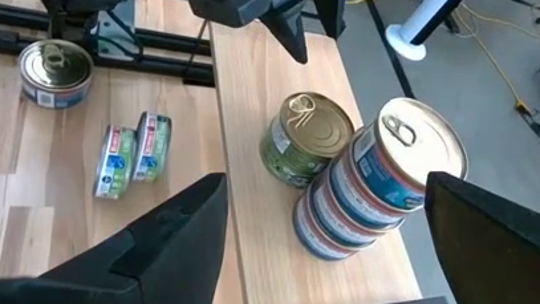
### In photo terms, if a rope tied to the green-labelled tin located at (x=120, y=137) is pulled leftwards, does the green-labelled tin located at (x=120, y=137) move away from the centre or toward the centre?
away from the centre

### Relative to the green-labelled tin located at (x=120, y=137), is the camera's pointing error a rightward one?
yes

